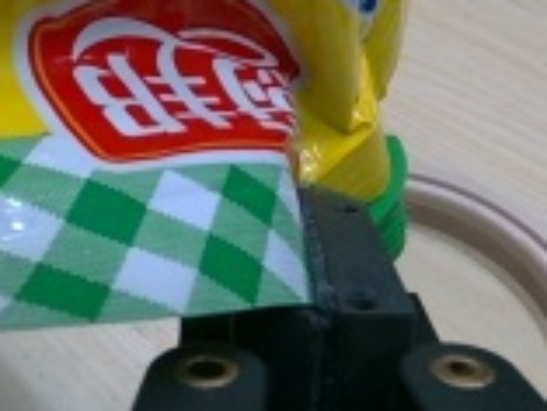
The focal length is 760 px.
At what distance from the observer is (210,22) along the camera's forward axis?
100mm

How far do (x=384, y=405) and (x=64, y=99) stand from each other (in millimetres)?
50

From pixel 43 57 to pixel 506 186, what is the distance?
0.895ft

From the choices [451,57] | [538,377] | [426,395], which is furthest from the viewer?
[451,57]

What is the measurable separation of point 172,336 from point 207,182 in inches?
6.30

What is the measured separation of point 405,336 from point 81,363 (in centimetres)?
16.6

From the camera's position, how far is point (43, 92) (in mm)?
87

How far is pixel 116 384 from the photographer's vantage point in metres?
0.223

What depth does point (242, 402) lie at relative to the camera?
6.7 cm

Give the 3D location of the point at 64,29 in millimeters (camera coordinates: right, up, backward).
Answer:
(-25, 21, -89)

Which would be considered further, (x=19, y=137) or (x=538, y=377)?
(x=538, y=377)

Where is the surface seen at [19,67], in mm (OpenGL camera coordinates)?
(-30, 16, -87)

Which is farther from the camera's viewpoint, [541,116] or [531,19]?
[531,19]

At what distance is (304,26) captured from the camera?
11.0 centimetres

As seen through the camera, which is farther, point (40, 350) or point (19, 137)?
point (40, 350)

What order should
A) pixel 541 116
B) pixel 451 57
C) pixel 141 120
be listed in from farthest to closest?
pixel 451 57 > pixel 541 116 > pixel 141 120

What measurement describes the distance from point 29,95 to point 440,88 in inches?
12.49

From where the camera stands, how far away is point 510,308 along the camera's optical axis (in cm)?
27.6

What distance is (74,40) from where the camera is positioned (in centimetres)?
9.0

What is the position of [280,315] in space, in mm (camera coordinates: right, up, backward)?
(1, -12, -80)

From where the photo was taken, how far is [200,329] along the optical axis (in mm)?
85

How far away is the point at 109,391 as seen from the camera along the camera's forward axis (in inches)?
8.69
